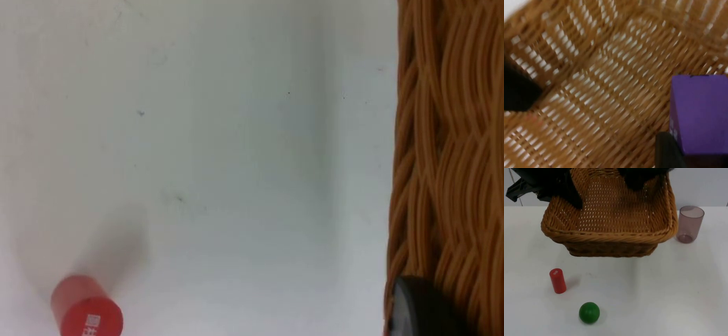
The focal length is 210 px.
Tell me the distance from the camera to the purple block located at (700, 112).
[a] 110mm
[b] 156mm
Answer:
a
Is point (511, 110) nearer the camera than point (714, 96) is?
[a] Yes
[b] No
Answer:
b
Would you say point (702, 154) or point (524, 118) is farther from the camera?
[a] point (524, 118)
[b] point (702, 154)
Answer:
a
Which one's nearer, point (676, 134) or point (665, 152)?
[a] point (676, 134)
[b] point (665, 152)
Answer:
b
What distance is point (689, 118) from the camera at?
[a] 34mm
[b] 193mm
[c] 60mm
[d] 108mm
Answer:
d
